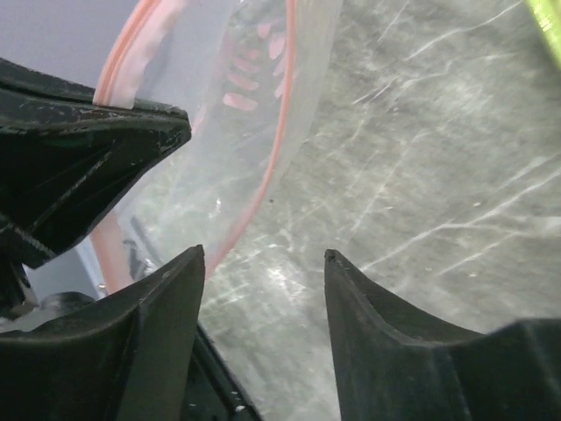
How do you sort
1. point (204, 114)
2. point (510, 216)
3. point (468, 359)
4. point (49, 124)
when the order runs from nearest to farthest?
point (468, 359) < point (49, 124) < point (510, 216) < point (204, 114)

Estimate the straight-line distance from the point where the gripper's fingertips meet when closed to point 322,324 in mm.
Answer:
184

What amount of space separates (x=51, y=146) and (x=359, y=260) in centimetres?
23.7

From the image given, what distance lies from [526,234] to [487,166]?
2.13 inches

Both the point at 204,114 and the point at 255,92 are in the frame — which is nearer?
the point at 255,92

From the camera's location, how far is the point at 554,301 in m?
0.240

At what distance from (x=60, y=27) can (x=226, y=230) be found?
284 mm

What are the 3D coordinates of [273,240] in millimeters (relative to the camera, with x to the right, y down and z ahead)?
(-7, 28, 351)

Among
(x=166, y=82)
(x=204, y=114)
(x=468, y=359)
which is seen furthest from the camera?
(x=166, y=82)

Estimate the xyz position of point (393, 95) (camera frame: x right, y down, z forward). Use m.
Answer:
(0.095, -0.097, 0.320)

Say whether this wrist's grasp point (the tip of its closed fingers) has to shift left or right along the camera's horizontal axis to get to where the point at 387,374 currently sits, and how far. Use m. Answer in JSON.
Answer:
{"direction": "right", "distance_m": 0.023}

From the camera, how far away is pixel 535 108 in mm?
266

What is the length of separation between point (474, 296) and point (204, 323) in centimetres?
24.0

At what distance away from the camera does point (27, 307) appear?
135 millimetres

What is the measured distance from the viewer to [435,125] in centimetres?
29.8

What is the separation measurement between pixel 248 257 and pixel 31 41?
12.72 inches

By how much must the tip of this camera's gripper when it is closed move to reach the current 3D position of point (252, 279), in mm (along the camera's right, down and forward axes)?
(-19, 46, 205)

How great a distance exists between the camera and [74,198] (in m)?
0.147

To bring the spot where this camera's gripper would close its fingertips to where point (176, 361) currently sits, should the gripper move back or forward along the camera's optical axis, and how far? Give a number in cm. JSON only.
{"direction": "back", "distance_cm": 4.5}

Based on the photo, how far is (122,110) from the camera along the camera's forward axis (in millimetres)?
146

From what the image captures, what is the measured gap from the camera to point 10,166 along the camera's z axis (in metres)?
0.121

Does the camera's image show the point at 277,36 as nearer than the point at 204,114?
Yes

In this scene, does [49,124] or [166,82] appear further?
[166,82]

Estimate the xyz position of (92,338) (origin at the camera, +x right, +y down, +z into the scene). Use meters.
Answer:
(-0.030, 0.020, 0.060)

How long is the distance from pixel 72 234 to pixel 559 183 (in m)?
0.287

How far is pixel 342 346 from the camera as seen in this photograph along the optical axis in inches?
3.79

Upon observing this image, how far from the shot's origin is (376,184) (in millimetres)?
312
